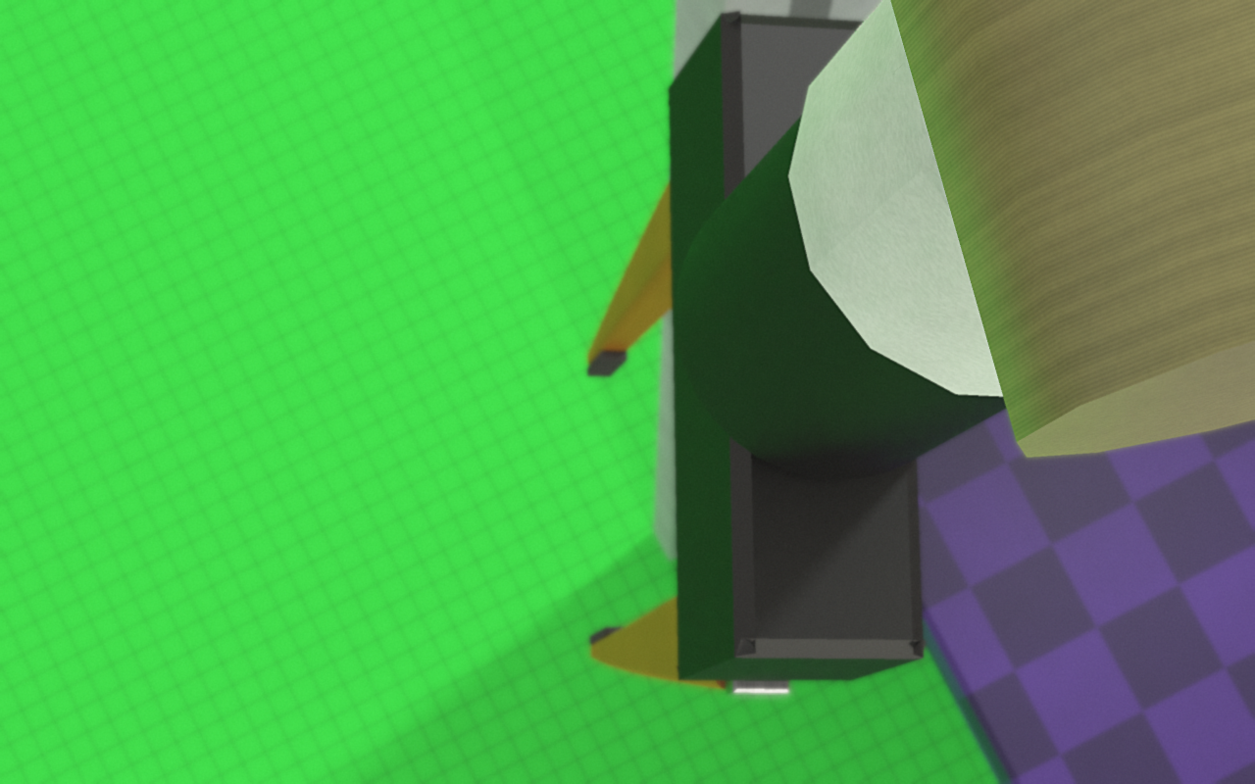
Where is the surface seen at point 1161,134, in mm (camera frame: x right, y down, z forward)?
(43, -21, 210)

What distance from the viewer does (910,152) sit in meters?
0.263

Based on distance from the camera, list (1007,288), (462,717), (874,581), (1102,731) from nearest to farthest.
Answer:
(1007,288)
(874,581)
(1102,731)
(462,717)

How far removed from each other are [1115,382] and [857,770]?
130.4 cm

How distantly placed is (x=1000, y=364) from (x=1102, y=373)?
0.056ft

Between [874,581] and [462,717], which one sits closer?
[874,581]

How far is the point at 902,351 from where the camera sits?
0.296 metres

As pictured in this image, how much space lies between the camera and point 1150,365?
0.212 meters

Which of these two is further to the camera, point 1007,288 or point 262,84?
point 262,84

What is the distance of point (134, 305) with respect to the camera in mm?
1546

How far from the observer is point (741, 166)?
14.93 inches

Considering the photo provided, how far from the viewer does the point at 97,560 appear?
59.84 inches

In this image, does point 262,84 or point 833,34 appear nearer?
point 833,34

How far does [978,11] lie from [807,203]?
0.075 m

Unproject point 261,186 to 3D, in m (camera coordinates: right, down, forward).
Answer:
(-0.219, -0.123, 1.559)

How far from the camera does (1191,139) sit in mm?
209

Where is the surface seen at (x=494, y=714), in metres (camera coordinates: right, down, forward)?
(-0.077, 0.186, 1.503)

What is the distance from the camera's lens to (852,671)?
391mm

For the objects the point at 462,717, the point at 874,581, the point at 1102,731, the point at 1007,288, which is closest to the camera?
the point at 1007,288

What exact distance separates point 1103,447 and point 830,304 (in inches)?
2.32

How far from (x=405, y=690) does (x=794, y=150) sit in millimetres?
1229

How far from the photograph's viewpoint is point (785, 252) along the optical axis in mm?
314

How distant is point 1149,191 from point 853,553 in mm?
165
